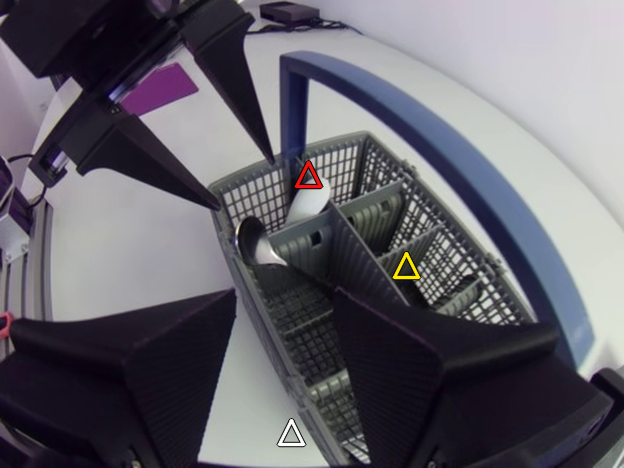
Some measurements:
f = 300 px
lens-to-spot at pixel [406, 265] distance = 22.5 cm
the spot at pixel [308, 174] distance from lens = 21.8 cm
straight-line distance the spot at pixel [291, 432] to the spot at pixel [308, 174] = 21.6 cm
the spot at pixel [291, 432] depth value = 21.3 cm
